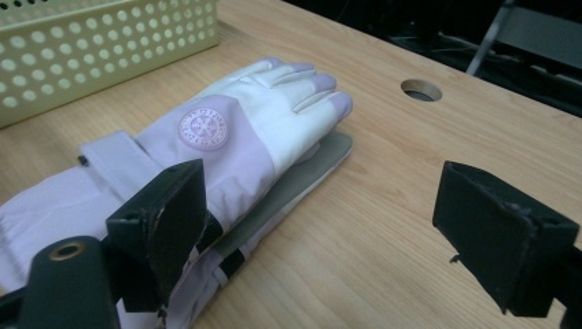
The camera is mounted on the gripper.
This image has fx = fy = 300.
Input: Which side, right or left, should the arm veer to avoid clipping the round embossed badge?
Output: Right.
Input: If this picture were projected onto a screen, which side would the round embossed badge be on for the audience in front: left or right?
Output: Left.
